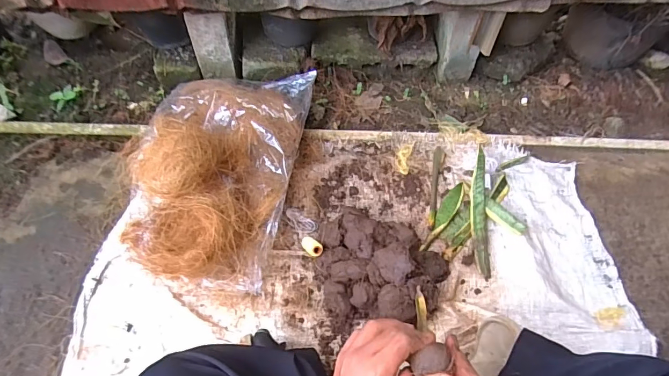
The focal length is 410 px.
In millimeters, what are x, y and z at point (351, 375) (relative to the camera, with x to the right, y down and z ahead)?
(17, 183, 400)

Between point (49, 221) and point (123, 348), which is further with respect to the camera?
point (49, 221)

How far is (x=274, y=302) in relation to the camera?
69.9cm

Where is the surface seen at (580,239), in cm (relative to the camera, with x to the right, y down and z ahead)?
(47.3, 10.0, 78.6)

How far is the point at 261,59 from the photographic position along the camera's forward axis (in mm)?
910

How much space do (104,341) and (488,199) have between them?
717 mm

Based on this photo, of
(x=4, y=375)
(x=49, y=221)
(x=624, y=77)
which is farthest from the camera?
(x=624, y=77)

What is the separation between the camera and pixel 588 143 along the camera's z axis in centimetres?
89.2

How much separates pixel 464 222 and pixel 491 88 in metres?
0.372

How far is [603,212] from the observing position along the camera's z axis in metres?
0.818

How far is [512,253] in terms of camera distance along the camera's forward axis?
29.89 inches

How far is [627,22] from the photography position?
849 mm

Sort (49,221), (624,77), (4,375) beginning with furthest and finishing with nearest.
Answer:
(624,77)
(49,221)
(4,375)

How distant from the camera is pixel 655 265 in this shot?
2.508ft

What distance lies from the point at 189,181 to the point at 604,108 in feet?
2.982

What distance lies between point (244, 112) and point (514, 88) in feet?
2.063

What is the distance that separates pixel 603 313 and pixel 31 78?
129.5 centimetres

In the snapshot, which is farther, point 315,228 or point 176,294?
point 315,228

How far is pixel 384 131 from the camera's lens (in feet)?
2.887

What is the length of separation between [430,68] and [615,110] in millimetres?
417

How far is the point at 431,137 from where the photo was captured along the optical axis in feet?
2.894

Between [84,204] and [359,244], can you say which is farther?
[84,204]

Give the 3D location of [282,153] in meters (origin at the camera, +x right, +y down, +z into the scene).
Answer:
(-0.097, -0.065, 0.766)
